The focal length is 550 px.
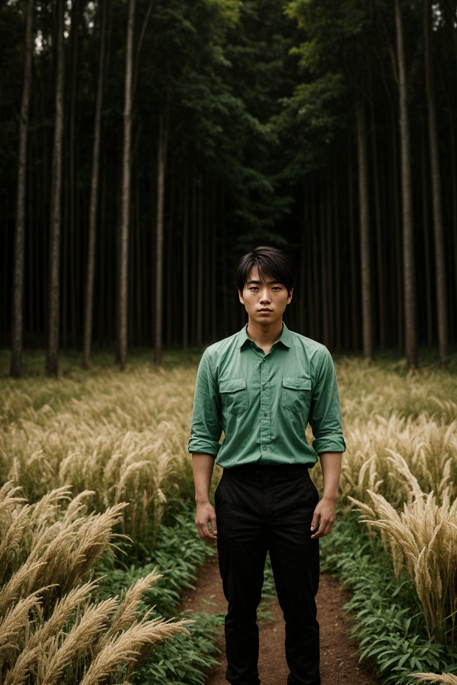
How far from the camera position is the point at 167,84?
1759 cm

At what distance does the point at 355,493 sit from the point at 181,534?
1722 mm

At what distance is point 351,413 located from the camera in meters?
8.74

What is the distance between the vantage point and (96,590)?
375cm

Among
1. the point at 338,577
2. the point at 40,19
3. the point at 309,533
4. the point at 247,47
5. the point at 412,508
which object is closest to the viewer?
the point at 309,533

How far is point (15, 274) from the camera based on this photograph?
14.0m

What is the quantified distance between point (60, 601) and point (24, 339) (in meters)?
23.9

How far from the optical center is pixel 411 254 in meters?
14.4

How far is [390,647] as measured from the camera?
3260mm

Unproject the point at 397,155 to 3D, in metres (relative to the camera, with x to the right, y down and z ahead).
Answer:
(6.59, -7.30, 20.77)

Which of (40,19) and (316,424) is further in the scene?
(40,19)

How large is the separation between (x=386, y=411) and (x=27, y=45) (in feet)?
40.9

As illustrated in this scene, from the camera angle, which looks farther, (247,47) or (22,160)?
(247,47)

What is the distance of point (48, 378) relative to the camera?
14.3 m

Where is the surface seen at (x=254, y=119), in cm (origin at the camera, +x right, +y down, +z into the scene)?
(92, -783, 1895)

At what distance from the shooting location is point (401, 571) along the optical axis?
12.3 feet

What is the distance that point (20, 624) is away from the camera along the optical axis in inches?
89.0

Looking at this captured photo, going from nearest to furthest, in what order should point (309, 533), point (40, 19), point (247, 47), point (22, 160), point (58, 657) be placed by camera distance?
point (58, 657) → point (309, 533) → point (22, 160) → point (40, 19) → point (247, 47)

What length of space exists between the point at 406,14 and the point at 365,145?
4.21 m

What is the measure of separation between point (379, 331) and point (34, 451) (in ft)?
70.6

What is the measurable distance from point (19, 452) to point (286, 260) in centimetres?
419

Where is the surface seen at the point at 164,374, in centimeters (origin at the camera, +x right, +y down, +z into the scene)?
(-171, 84, 1530)

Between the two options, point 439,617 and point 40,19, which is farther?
point 40,19
